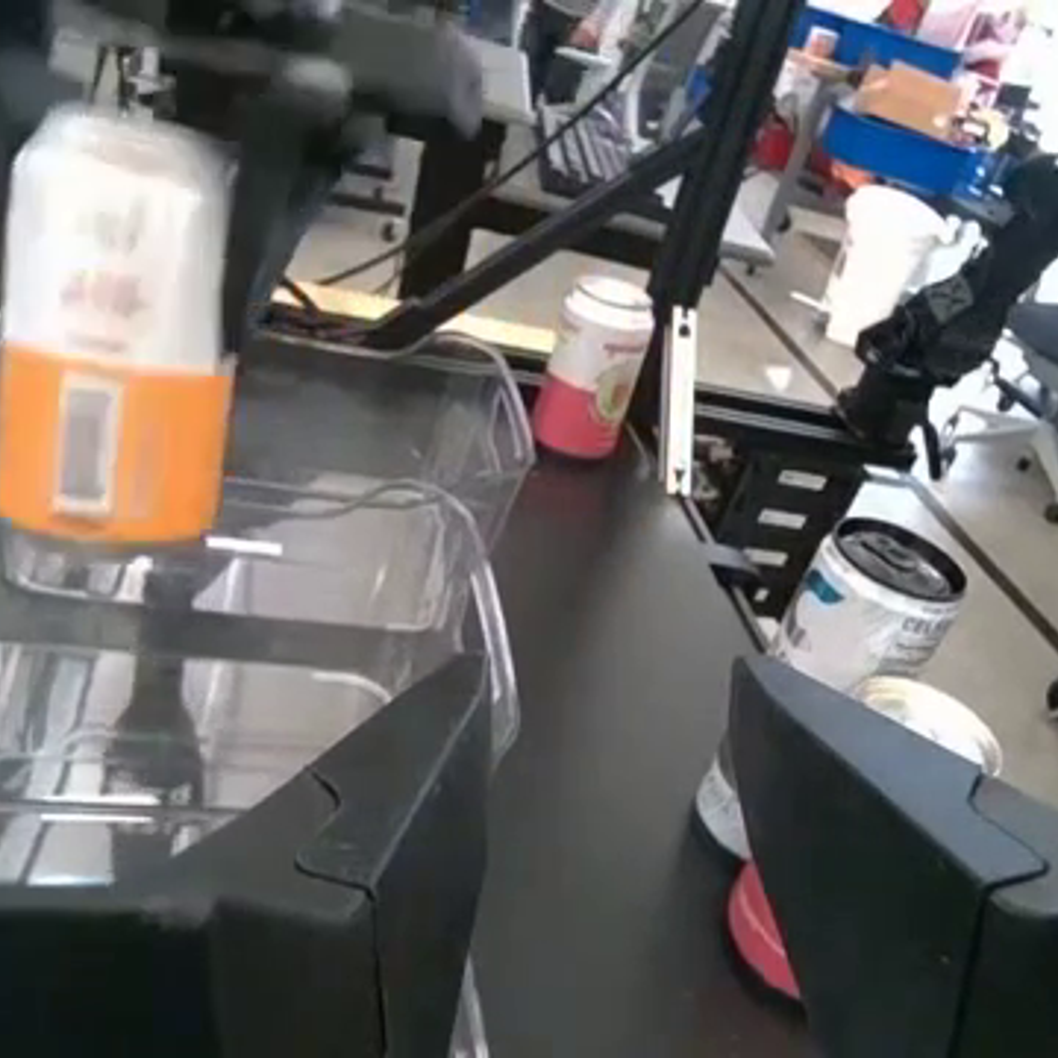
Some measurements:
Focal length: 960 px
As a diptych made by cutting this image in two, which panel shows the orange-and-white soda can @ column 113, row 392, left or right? left
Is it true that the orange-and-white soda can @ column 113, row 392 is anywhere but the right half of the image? yes
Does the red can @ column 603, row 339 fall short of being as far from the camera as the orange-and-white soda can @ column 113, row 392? no
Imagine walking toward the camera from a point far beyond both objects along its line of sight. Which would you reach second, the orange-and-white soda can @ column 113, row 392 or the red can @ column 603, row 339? the orange-and-white soda can
